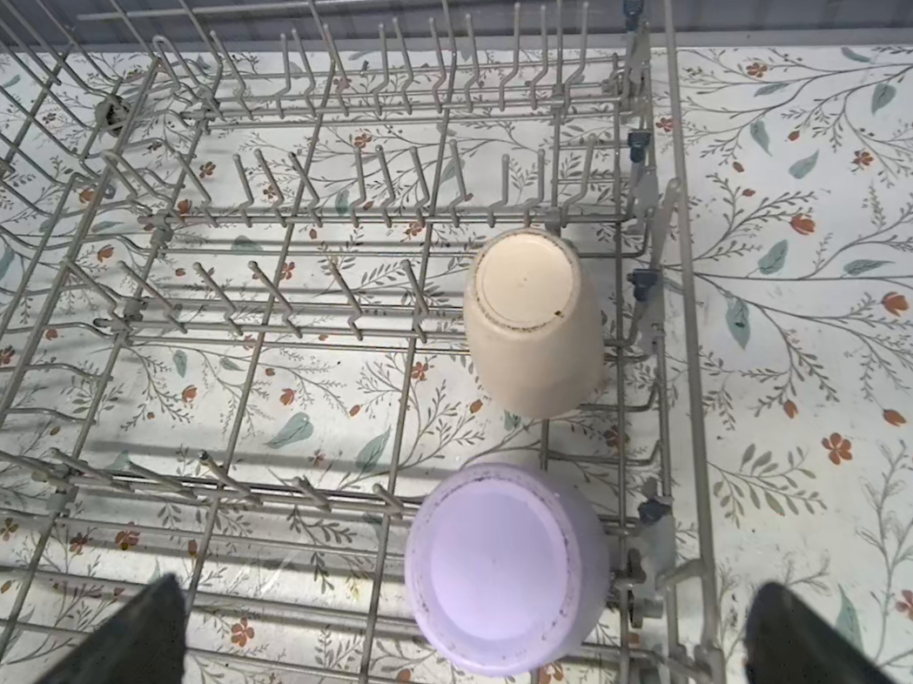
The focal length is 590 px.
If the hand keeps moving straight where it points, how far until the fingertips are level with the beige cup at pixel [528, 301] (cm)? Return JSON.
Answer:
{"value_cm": 16.4}
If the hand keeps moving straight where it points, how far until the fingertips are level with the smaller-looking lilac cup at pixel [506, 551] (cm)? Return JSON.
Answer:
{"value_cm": 7.3}
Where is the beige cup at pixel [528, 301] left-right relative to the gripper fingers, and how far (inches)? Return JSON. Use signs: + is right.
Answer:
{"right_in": 1.2}
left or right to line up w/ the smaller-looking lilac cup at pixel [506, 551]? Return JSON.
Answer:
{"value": "right"}
